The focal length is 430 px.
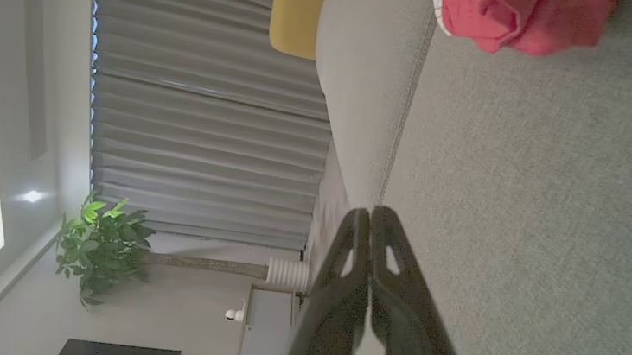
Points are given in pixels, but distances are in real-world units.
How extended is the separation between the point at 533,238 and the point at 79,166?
445.2 centimetres

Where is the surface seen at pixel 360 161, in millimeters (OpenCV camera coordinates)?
(76, -28, 721)

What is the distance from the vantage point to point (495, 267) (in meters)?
0.21

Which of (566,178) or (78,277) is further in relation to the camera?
(78,277)

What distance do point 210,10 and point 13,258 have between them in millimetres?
2523

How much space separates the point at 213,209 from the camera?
4.35 meters

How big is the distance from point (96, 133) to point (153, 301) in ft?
5.29

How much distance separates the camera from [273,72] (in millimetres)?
3837

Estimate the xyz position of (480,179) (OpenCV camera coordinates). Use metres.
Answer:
(0.095, 0.001, 0.237)

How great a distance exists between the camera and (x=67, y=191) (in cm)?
414.3

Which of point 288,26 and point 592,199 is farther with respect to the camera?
point 288,26

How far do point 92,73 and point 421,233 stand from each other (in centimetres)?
404.1

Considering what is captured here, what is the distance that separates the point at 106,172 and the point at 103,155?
0.17 m

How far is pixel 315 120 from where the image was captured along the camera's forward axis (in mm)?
4007

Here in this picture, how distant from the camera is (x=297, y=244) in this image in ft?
14.97

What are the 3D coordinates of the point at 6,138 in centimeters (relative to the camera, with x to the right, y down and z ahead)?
(-220.2, -27.7, 327.3)

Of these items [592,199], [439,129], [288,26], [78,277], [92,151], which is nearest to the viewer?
[592,199]

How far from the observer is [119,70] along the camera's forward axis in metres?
3.80

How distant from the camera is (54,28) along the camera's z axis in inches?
140.91

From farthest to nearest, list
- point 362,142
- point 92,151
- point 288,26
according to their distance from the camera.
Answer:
point 92,151 > point 288,26 > point 362,142

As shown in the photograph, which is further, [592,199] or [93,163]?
[93,163]

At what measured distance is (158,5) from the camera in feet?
11.80

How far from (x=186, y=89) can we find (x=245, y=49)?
2.065 feet
